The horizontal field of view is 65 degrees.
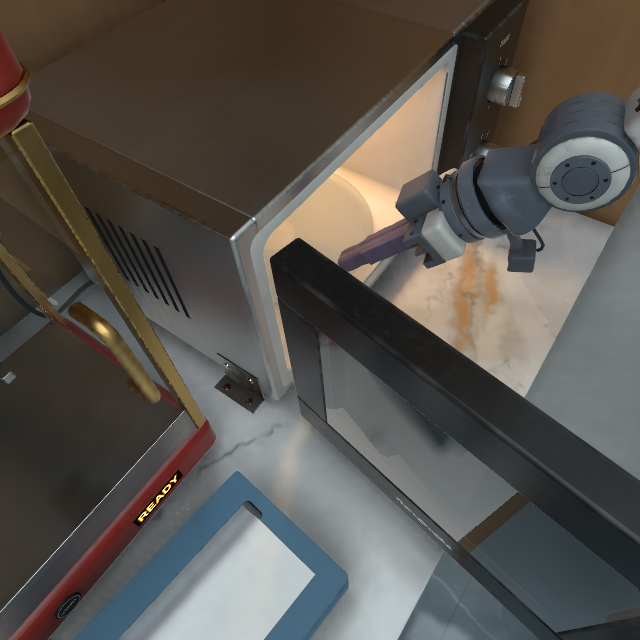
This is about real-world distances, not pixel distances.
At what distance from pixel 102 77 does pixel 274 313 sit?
0.288 meters

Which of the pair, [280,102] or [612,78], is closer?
[280,102]

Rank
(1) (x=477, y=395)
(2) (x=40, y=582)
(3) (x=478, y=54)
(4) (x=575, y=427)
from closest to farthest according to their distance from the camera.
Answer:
1. (1) (x=477, y=395)
2. (2) (x=40, y=582)
3. (3) (x=478, y=54)
4. (4) (x=575, y=427)

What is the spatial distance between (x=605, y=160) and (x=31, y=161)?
33.8 centimetres

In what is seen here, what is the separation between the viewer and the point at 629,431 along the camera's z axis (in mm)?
1031

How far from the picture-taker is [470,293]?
646mm

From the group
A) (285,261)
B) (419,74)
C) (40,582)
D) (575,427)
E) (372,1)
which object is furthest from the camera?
(575,427)

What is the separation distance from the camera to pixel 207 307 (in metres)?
0.473

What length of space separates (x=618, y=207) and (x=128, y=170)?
62.7 cm

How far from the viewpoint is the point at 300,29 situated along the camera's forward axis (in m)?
0.519

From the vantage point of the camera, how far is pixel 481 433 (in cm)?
27.0

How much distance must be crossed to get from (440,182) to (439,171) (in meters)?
0.224

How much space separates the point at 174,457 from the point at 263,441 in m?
0.102

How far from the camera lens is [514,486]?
0.280 metres

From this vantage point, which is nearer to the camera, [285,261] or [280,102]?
[285,261]

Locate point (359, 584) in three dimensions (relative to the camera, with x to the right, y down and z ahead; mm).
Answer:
(36, 244, 460)

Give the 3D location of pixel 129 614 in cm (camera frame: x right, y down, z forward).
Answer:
(-15.5, 23.9, 40.5)

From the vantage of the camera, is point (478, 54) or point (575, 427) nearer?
point (478, 54)

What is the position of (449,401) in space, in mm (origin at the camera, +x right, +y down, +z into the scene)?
(71, 45, 274)

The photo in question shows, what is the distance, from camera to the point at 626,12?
525mm

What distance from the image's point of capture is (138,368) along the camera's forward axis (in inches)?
12.37

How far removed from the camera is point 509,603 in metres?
0.414

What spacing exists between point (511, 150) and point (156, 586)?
46.1 cm
